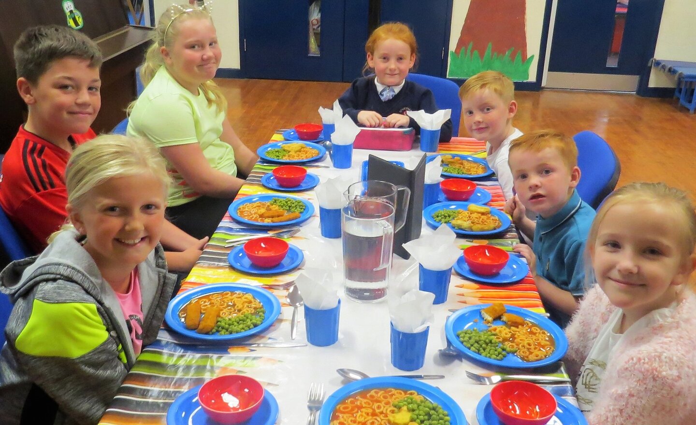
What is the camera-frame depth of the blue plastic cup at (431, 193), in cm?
182.3
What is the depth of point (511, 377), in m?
1.049
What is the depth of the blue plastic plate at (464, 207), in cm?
172.4
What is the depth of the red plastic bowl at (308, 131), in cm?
243.6
